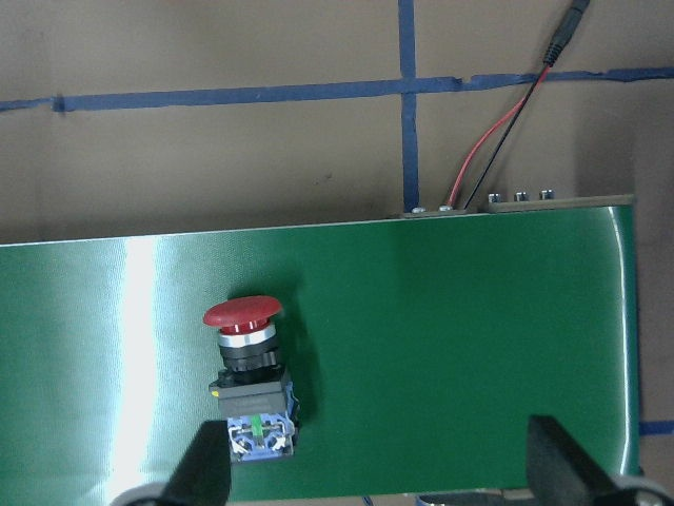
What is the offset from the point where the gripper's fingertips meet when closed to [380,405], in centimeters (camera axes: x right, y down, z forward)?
(1.1, 2.6, 10.8)

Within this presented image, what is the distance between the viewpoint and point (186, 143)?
1.085 feet

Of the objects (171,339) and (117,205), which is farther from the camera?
(117,205)

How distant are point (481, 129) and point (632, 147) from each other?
101 mm

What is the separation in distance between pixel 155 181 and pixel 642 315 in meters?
0.344

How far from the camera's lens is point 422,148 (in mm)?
327

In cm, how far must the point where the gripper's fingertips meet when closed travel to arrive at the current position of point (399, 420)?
11.5

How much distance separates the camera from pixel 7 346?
27.2cm

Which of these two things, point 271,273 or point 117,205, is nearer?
point 271,273

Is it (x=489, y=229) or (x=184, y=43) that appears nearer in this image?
(x=489, y=229)

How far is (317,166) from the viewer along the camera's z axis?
33.0cm

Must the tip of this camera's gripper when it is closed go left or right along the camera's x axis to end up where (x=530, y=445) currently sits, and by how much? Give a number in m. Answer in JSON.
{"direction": "right", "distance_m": 0.044}

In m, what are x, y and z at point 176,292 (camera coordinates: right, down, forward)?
(-0.089, 0.022, 0.268)

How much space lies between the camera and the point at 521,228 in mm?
261

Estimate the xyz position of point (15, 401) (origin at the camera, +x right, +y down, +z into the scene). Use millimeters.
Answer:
(-182, 83, 273)

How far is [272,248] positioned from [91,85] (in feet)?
0.600

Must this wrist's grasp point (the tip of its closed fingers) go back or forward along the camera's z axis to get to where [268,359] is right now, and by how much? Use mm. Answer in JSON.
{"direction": "forward", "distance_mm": 98}

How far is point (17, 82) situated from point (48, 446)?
0.780 feet

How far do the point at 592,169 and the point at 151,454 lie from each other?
12.80 inches

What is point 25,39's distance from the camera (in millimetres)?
328

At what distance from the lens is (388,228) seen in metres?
0.262

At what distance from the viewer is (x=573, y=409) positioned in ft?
0.872

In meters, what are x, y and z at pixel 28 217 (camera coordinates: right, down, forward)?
(-0.213, -0.024, 0.336)

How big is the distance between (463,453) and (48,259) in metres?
0.251

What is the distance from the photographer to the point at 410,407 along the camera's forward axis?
10.54 inches
